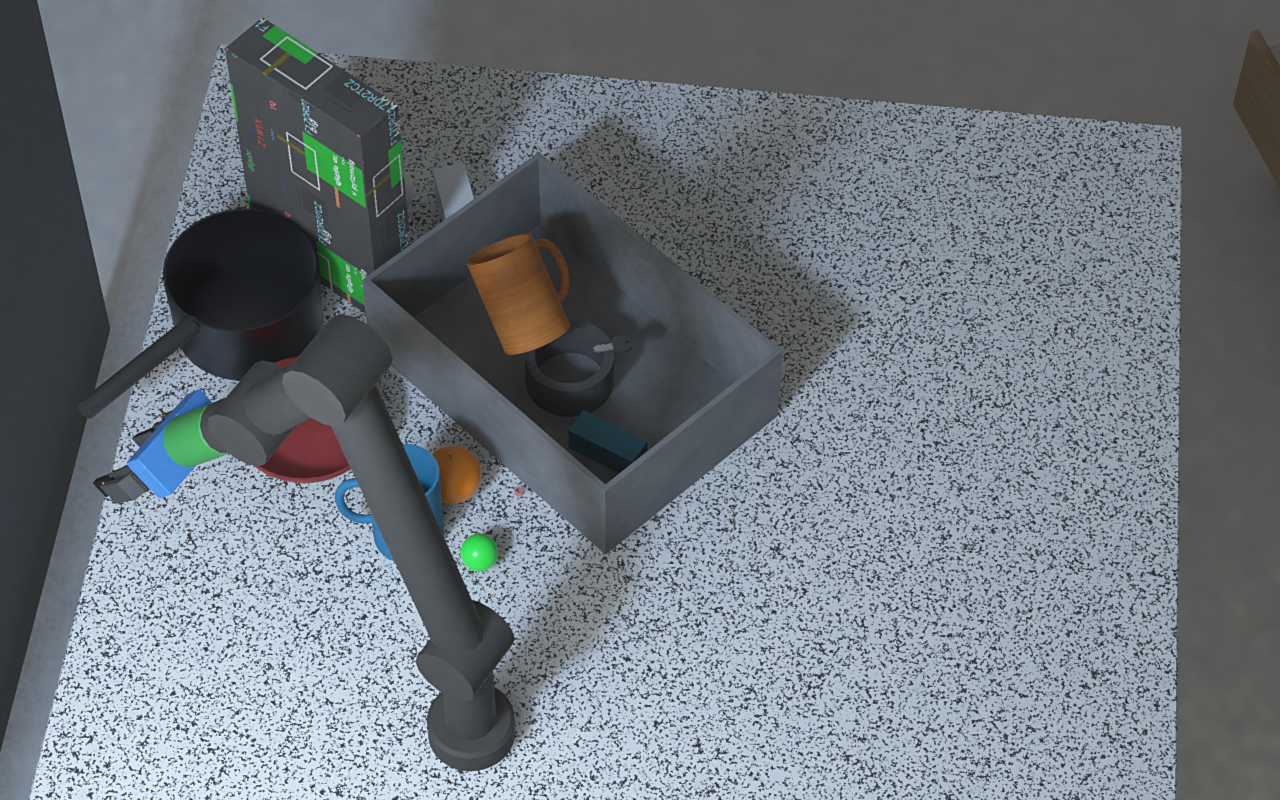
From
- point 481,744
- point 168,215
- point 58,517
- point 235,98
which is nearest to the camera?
point 481,744

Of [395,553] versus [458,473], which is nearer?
[395,553]

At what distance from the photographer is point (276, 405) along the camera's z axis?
2811 mm

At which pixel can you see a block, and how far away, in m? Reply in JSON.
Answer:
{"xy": [605, 442], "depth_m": 3.311}

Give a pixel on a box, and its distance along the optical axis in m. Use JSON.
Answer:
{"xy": [320, 154], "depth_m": 3.272}

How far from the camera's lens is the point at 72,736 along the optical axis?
3141 millimetres

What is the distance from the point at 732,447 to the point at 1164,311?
0.525 meters

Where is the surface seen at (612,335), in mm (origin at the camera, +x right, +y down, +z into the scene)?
(-31, -72, 3436)

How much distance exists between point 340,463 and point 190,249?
1.015ft

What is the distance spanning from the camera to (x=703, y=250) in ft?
11.518

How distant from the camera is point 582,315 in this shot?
3.452m

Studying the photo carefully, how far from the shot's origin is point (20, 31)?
3.616 metres

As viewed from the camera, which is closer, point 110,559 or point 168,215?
point 110,559

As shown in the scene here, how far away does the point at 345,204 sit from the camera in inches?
130.31

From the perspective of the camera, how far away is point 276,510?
3302 millimetres

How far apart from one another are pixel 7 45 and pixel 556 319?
75.8 cm

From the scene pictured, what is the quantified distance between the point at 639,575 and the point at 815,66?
1427 mm

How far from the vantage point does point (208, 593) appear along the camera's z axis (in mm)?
3241

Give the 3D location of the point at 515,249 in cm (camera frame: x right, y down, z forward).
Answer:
(-13.2, -16.0, 328.6)
